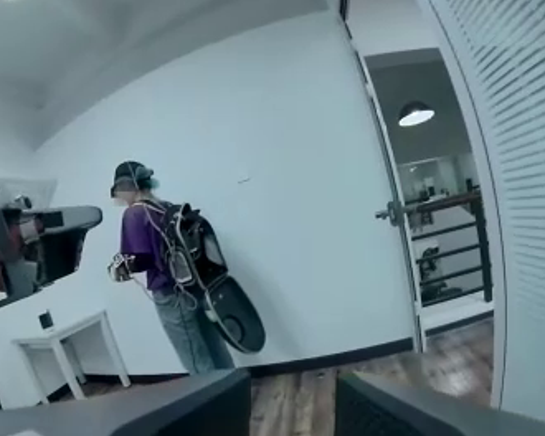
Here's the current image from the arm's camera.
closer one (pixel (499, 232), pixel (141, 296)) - Pixel (499, 232)
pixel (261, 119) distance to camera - 1.65 m
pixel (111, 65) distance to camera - 1.98 m
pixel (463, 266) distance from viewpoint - 1.62 m
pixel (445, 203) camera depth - 1.58 m
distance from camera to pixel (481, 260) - 1.53 m
